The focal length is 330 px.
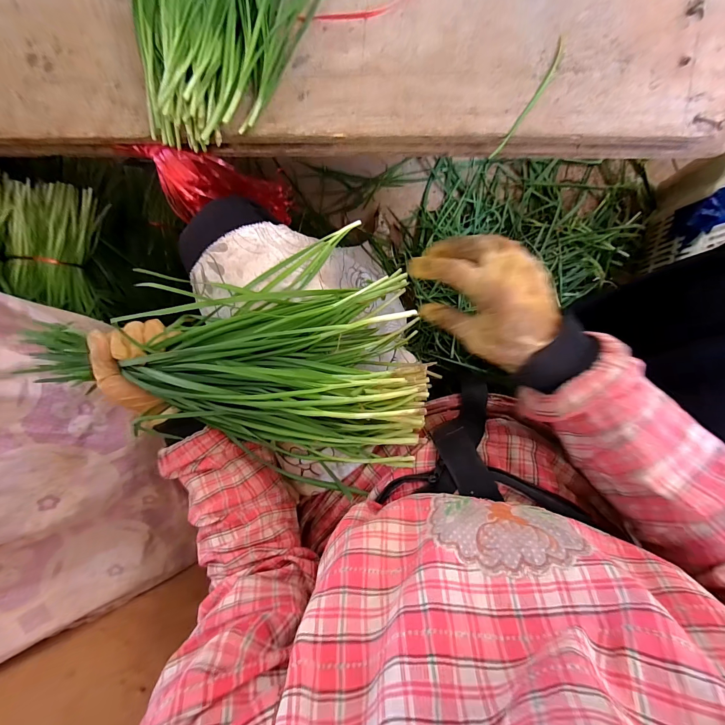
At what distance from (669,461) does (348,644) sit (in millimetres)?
248

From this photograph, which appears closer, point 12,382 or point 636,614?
point 636,614

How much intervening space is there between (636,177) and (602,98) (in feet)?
1.50

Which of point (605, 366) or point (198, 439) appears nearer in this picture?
point (605, 366)

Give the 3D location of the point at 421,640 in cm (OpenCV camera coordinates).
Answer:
(3.1, 14.9, 17.4)

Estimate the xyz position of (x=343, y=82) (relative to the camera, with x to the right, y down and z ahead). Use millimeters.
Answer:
(-18, -270, 315)

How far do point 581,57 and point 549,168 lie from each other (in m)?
0.42

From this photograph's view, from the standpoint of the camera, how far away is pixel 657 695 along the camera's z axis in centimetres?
14.5

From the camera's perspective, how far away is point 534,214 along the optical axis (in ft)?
2.13

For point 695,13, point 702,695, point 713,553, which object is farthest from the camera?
point 695,13

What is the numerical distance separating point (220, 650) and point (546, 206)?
2.595ft

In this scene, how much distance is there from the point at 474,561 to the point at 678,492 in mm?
153

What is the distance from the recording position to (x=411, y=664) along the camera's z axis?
165 millimetres

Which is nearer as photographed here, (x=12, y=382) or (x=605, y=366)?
(x=605, y=366)

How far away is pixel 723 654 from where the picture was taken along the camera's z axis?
165mm

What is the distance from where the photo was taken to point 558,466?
314mm

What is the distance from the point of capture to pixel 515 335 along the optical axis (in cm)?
24.1

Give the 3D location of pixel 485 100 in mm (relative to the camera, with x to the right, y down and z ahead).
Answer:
(112, -240, 298)

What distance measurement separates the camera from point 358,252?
2.036ft

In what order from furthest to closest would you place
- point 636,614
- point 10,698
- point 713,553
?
point 10,698
point 713,553
point 636,614

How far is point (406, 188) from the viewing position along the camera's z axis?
68.3cm

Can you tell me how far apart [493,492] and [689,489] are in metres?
0.13

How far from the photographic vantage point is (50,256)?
0.48 m
